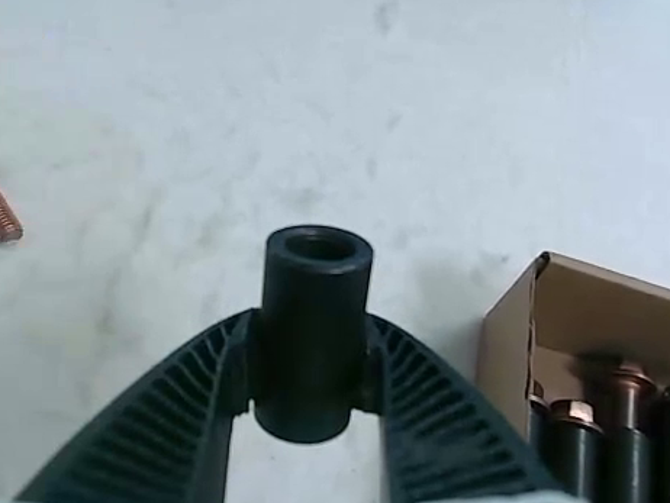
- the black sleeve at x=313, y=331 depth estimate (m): 0.122
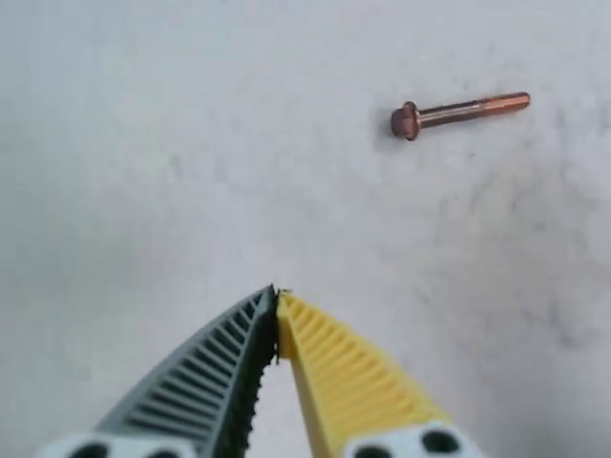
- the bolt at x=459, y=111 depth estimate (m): 0.231
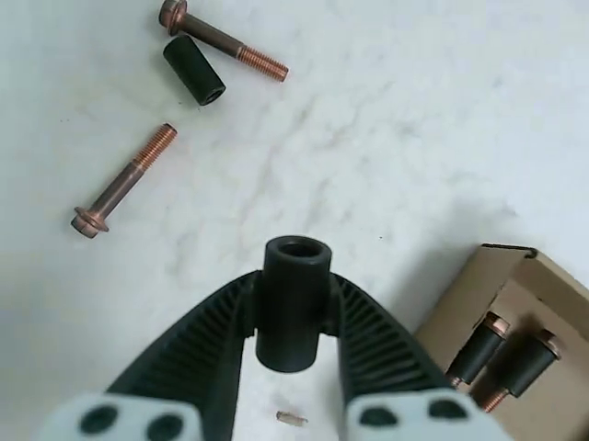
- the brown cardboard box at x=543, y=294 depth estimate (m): 0.254
